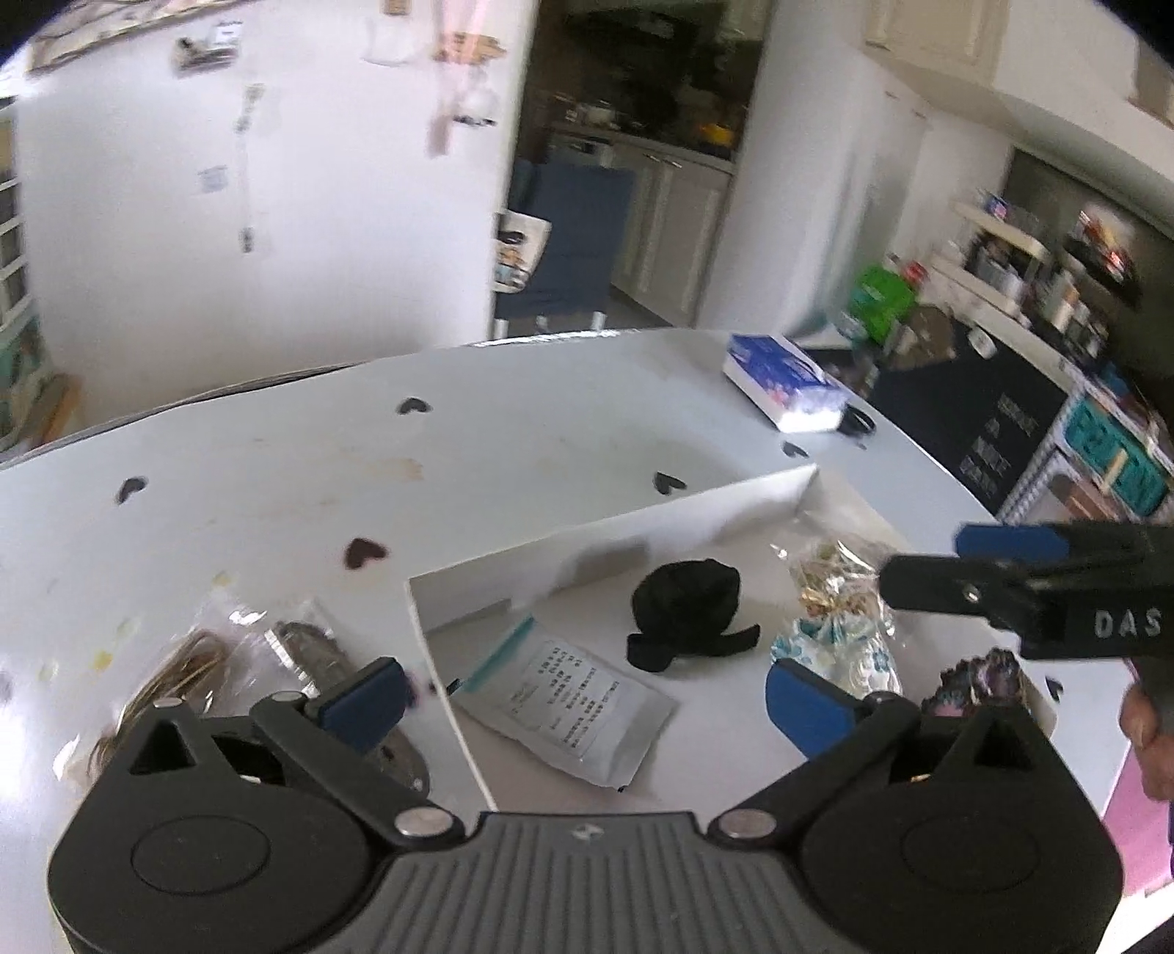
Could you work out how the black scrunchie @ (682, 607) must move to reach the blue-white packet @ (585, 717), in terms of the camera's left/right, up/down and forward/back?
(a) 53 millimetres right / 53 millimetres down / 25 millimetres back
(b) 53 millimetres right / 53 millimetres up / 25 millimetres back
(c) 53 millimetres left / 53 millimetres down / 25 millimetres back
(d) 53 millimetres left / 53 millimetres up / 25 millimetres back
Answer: c
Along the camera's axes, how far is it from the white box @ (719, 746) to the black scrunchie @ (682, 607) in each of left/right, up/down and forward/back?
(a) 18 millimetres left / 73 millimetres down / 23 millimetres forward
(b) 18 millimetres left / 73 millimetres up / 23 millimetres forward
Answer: b
